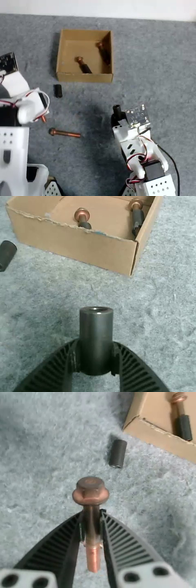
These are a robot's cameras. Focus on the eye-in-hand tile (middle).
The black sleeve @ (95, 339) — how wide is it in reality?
about 1.8 cm
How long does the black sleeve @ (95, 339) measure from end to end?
about 3.8 cm
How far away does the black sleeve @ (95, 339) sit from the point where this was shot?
about 11.2 cm
